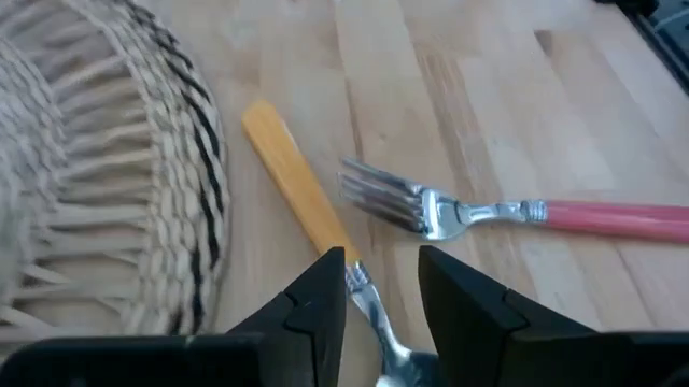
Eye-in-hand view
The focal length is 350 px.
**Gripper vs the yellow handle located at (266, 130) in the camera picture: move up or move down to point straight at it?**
Up

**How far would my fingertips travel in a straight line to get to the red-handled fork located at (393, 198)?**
Roughly 5.3 centimeters

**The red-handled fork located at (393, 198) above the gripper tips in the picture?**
Yes

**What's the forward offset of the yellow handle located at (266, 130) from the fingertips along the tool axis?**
Roughly 7.3 centimeters

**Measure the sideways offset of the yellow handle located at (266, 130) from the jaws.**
4.9 centimeters to the left

